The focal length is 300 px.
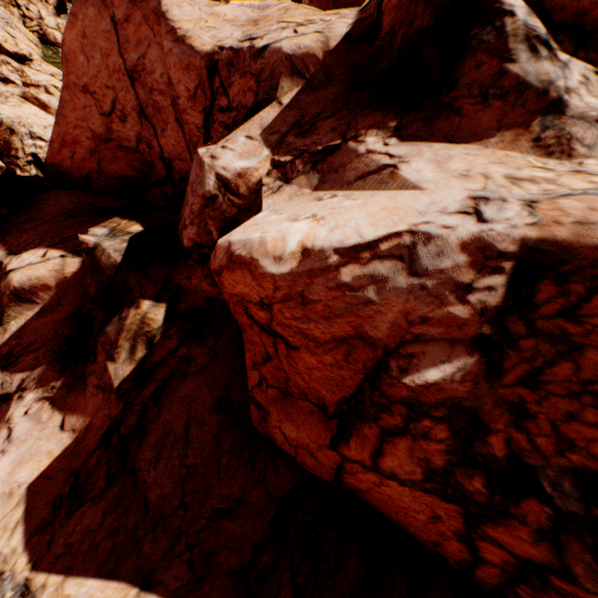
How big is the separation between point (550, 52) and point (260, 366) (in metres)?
12.8

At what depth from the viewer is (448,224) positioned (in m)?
6.35

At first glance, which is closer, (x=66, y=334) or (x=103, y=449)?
(x=103, y=449)

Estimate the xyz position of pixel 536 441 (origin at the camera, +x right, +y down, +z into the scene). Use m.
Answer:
(3.96, 2.37, 4.98)

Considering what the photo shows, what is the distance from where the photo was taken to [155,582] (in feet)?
22.0

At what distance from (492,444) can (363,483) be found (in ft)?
10.9

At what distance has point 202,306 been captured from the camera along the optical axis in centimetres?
1139

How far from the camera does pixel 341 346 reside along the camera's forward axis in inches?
264

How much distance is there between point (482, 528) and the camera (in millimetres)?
5895

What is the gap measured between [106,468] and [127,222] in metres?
9.91

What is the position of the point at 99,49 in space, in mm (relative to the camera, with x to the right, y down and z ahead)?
(-11655, -14548, 17469)

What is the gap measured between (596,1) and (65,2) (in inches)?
2062

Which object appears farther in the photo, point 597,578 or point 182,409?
point 182,409

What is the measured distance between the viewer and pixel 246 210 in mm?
10938

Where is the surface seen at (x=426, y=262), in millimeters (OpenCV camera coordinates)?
(2523, -730, 5914)

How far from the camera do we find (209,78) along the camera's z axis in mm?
14195

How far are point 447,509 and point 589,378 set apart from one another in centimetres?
376

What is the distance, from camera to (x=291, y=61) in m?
12.0

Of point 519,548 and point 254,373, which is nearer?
point 519,548

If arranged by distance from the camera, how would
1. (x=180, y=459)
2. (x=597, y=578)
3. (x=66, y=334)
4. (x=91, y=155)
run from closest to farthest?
(x=597, y=578) → (x=180, y=459) → (x=66, y=334) → (x=91, y=155)

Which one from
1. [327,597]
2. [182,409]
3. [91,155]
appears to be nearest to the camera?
[327,597]

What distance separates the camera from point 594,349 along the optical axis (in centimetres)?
469

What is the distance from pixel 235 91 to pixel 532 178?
12.5 metres
